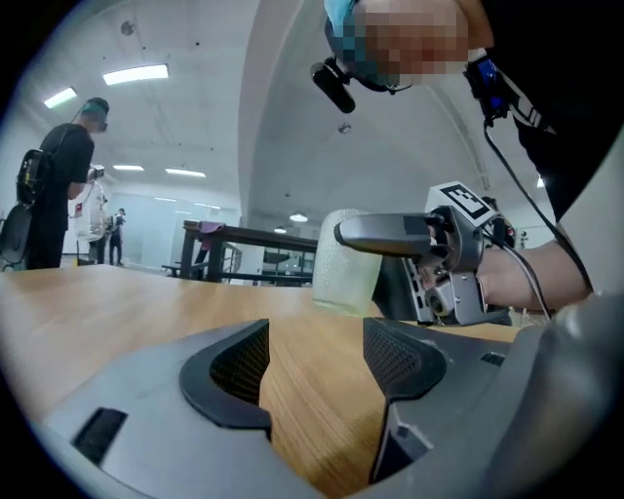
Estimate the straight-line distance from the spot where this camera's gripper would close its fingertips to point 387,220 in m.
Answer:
0.094

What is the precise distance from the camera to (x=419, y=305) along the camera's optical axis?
15.1cm

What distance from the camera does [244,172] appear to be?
2030 mm

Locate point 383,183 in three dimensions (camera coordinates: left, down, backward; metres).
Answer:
(-1.870, -1.746, -3.527)

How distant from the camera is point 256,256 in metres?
5.374

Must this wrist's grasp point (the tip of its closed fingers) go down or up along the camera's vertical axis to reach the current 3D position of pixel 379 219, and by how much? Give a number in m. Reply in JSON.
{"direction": "up", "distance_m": 0.078}

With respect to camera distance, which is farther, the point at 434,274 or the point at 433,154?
the point at 433,154

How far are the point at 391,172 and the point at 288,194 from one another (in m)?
2.956

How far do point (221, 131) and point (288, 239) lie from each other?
3407 millimetres

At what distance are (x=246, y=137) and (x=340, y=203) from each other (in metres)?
3.743

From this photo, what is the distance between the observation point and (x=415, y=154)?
7.925 feet

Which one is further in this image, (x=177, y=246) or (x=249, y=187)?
(x=177, y=246)

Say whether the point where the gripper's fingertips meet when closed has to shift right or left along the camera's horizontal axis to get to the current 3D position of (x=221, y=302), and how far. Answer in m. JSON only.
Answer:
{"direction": "left", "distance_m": 0.258}

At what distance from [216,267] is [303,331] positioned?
61.6 cm

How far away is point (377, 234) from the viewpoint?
111mm

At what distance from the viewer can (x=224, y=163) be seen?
10.534 feet

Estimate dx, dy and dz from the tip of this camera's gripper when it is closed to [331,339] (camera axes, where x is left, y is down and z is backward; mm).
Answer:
(-26, 116, -137)

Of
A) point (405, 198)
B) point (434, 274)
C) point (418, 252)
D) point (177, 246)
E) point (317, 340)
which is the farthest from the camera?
point (405, 198)

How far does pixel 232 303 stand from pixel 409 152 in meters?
3.712

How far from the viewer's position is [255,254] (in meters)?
5.376

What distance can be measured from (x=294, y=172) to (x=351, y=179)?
1459 millimetres

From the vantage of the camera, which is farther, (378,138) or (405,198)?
(405,198)

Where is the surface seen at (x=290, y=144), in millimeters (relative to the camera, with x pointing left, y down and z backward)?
(482, -2132, -2616)

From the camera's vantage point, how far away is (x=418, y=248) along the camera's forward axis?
112 mm

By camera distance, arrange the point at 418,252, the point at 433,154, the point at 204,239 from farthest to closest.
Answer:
the point at 433,154 > the point at 204,239 > the point at 418,252

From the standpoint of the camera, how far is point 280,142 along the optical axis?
8.403ft

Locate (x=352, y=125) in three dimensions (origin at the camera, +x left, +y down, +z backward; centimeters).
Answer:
(-68.4, -218.9, -210.0)
